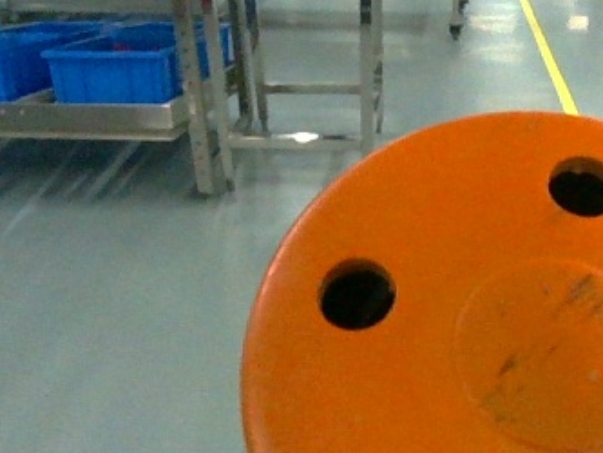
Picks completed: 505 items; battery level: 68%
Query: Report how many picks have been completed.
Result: 505 items have been picked so far.
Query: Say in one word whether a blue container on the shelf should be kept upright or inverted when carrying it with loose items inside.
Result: Upright
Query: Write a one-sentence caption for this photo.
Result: A round orange object with holes looms in the foreground of an indoor workspace with metal racks and a smooth floor.
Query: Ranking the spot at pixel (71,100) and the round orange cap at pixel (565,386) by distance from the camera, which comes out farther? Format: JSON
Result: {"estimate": "spot at pixel (71,100)"}
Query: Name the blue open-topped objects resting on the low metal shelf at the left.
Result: Blue plastic bins
